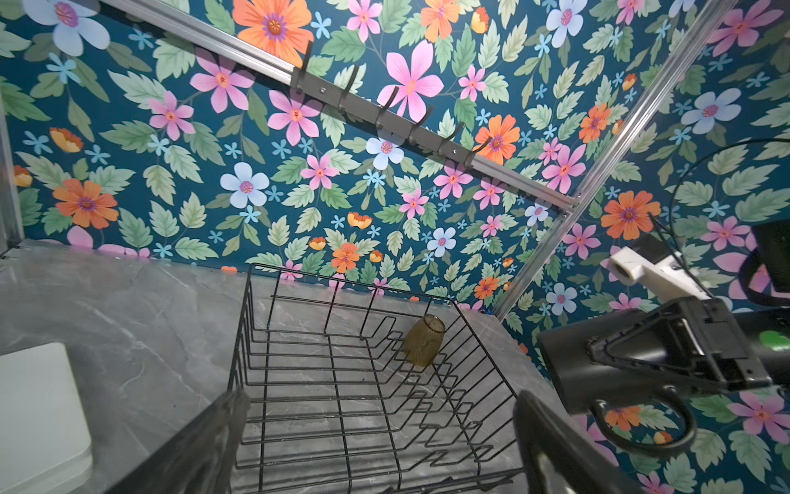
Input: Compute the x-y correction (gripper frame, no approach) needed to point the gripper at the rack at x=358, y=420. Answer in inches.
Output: Move the gripper 1.2 in to the left and 13.4 in down.
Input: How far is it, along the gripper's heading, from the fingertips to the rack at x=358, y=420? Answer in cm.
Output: I'd say 22.2 cm.
